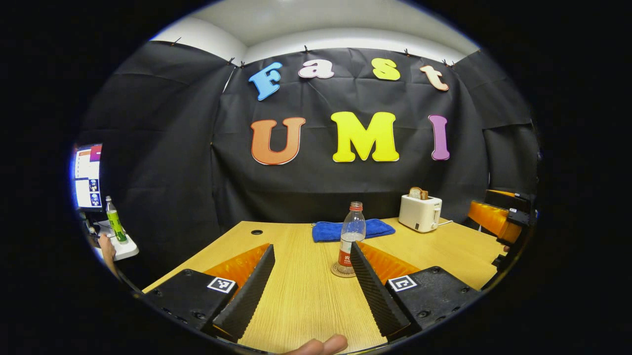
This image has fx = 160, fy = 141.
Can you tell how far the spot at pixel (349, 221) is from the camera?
330mm
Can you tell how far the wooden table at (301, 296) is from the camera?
244mm
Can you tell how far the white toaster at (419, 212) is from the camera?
538mm
